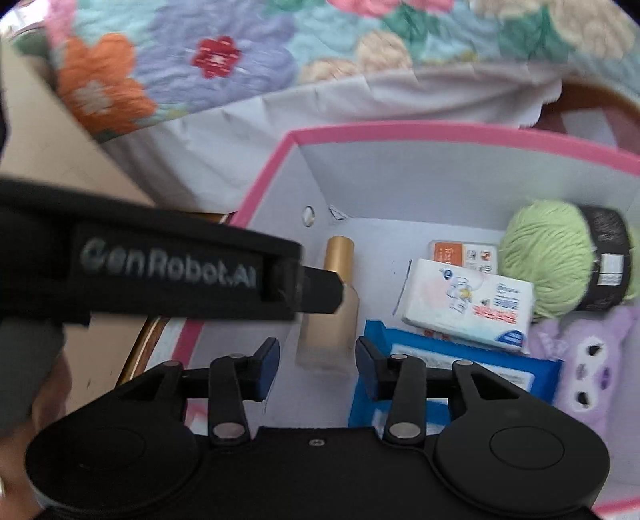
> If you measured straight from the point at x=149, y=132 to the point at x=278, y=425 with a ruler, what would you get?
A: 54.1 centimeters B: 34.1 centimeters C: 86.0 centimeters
B: 34.1 centimeters
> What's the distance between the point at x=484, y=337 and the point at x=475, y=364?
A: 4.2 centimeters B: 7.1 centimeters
B: 7.1 centimeters
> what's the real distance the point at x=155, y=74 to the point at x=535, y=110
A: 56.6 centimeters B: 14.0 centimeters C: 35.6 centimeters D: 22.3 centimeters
C: 35.6 centimeters
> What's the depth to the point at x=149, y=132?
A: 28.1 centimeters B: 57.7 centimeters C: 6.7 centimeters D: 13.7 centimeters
A: 28.1 centimeters
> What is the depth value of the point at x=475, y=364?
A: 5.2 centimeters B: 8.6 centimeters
B: 8.6 centimeters
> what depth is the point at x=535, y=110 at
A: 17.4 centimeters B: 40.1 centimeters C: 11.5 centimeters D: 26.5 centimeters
A: 17.4 centimeters
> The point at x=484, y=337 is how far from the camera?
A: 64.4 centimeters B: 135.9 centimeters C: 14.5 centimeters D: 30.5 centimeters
C: 14.5 centimeters
